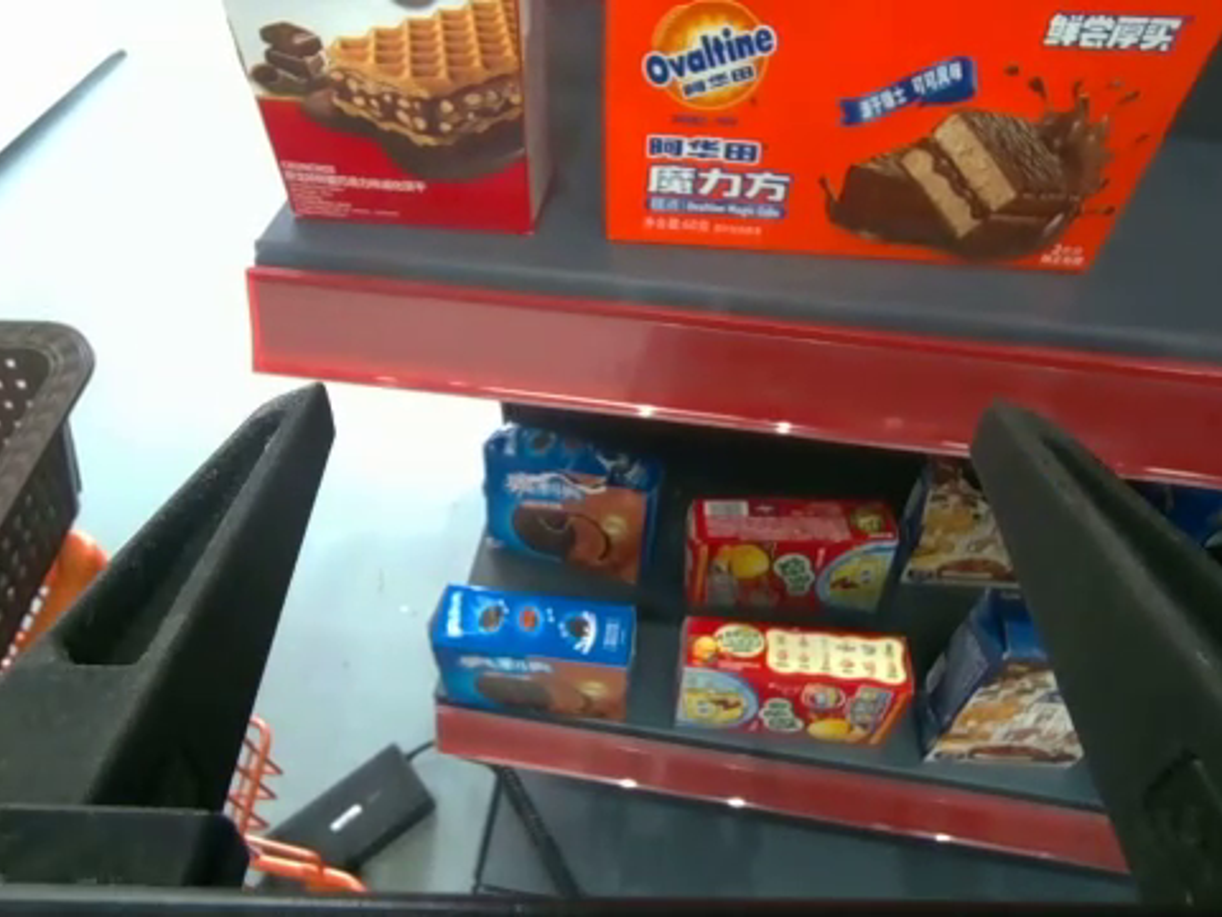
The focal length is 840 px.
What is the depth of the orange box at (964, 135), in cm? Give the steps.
Physical size ≈ 17.3 cm
Edges: (607, 135), (1164, 135)
Size in pixels = 1164 - 607 = 557 px
Distance from the camera = focal length × physical size / size in pixels = 840 × 17.3 / 557 = 26.1 cm
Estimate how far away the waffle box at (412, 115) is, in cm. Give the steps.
Physical size ≈ 10.0 cm
Edges: (263, 115), (543, 115)
Size in pixels = 543 - 263 = 280 px
Distance from the camera = focal length × physical size / size in pixels = 840 × 10.0 / 280 = 30.0 cm
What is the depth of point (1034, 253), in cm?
29.2
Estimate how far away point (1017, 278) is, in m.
0.29
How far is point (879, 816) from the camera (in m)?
0.61
